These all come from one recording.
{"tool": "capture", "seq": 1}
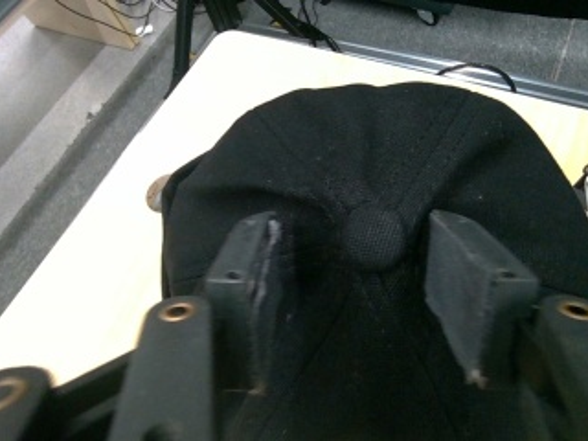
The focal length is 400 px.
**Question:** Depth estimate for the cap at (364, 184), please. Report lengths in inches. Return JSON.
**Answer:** {"answer_in": 4.2}

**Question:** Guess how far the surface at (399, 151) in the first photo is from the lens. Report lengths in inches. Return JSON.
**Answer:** {"answer_in": 4.4}

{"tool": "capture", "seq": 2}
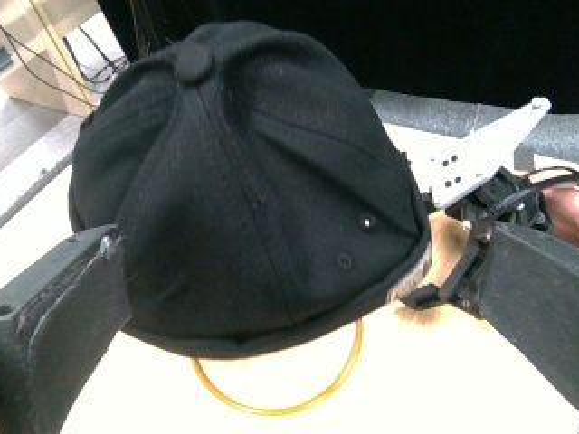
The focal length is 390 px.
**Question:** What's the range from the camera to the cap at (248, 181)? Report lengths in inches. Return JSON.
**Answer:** {"answer_in": 5.8}

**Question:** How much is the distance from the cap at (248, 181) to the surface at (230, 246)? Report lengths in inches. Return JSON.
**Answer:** {"answer_in": 1.1}

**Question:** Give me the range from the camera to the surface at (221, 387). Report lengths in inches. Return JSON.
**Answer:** {"answer_in": 12.7}

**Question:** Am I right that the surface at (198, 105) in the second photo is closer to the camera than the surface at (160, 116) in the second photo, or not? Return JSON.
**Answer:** {"answer": true}

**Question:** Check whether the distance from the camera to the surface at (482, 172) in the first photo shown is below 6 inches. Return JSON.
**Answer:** {"answer": true}

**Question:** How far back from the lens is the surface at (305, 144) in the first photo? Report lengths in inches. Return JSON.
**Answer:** {"answer_in": 4.9}

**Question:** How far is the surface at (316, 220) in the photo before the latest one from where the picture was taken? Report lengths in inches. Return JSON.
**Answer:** {"answer_in": 4.1}

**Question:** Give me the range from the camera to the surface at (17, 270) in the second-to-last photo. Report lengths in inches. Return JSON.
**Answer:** {"answer_in": 47.5}

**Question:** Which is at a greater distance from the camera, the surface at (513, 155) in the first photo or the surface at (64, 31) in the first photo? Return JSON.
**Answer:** {"answer": "surface at (64, 31) in the first photo"}

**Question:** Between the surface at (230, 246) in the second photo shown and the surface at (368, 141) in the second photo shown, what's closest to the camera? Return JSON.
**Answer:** {"answer": "surface at (230, 246) in the second photo shown"}

